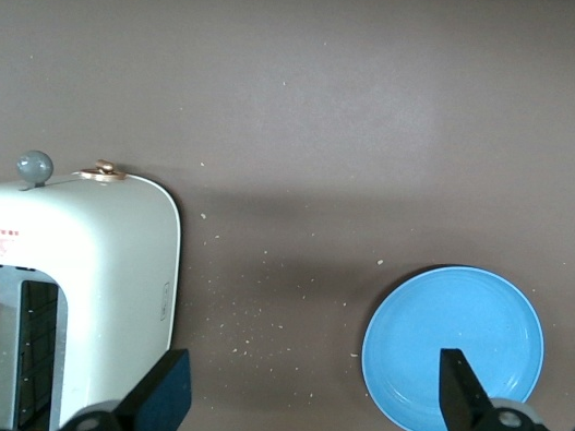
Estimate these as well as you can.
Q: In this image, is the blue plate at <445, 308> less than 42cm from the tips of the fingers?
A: yes
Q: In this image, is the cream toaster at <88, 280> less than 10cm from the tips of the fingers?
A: no
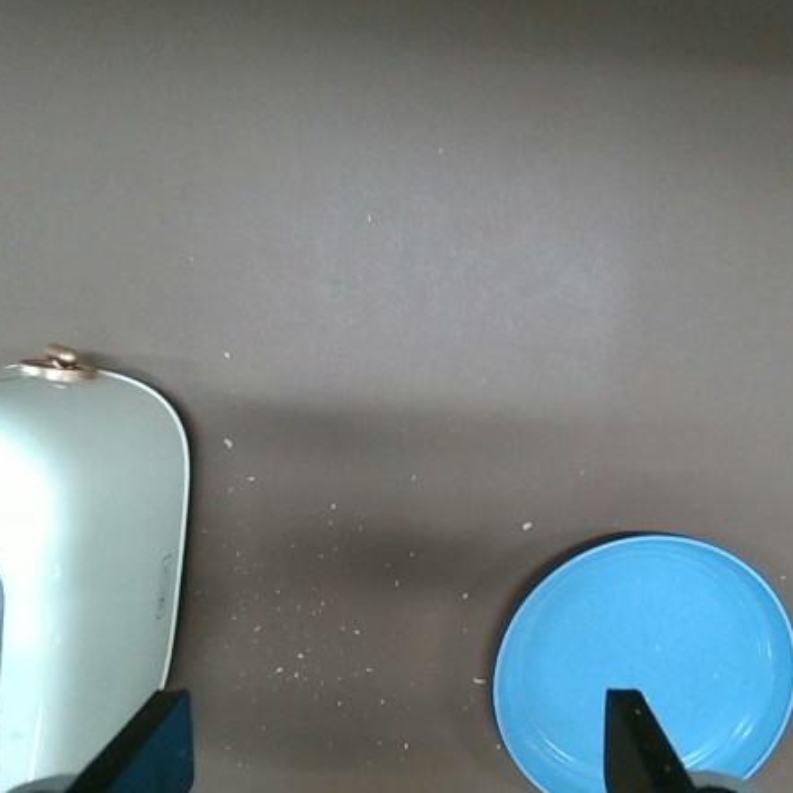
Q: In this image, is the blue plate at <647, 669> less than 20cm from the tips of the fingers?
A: no
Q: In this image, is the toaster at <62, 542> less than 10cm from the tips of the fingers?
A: no
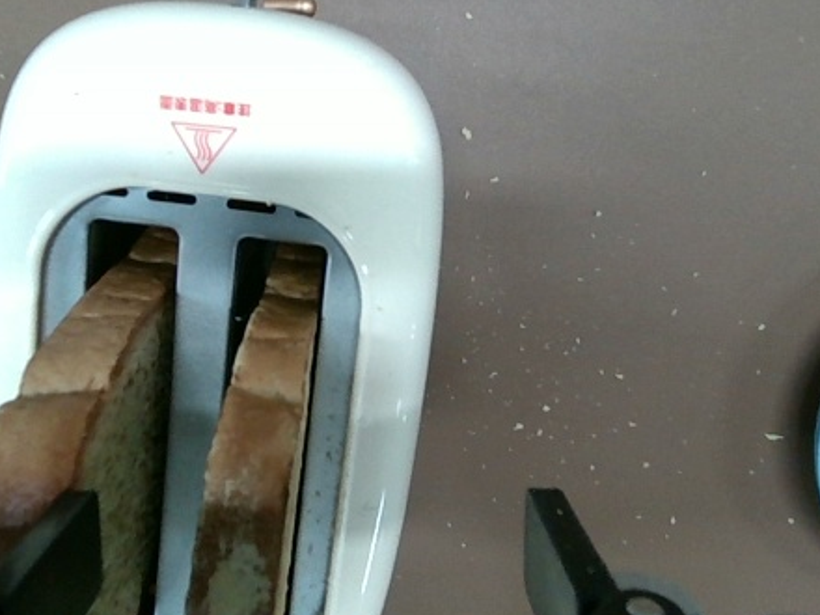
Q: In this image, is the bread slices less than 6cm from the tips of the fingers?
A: yes
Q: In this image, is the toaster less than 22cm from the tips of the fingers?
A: yes
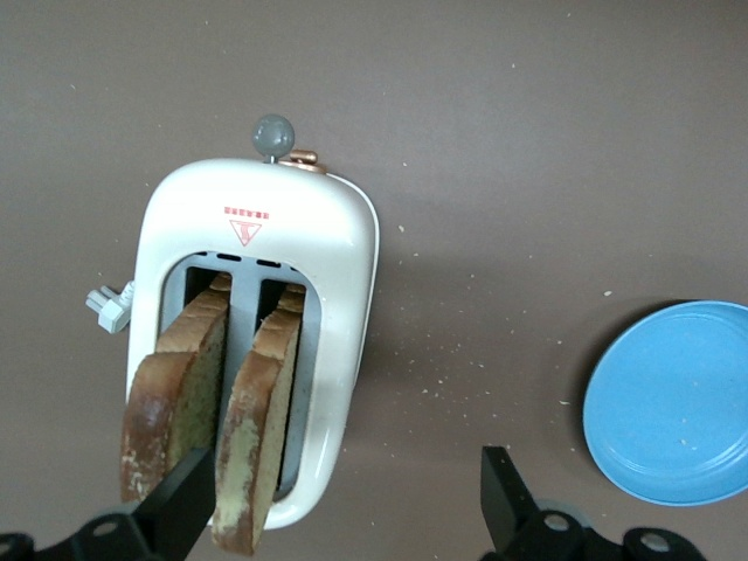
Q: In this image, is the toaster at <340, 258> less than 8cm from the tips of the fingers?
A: no
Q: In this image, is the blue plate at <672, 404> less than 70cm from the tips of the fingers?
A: yes
